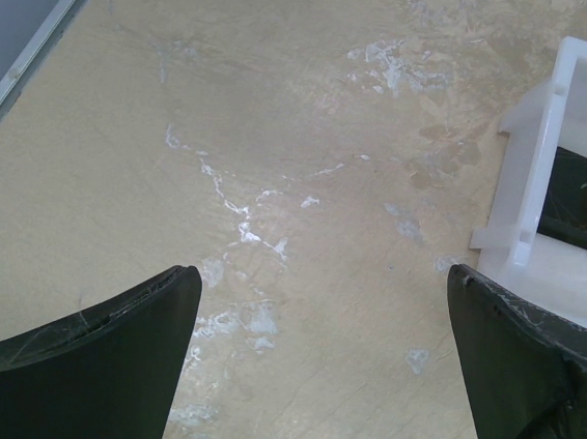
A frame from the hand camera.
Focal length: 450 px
Q: In the camera view, which side of the black card at 581,201, right or left, faces toward the gripper? Format: JSON
A: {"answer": "left"}
Q: A hand reaching in from which edge of the photo is less likely to knock the black card at 581,201, right or left? Format: JSON
A: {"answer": "left"}
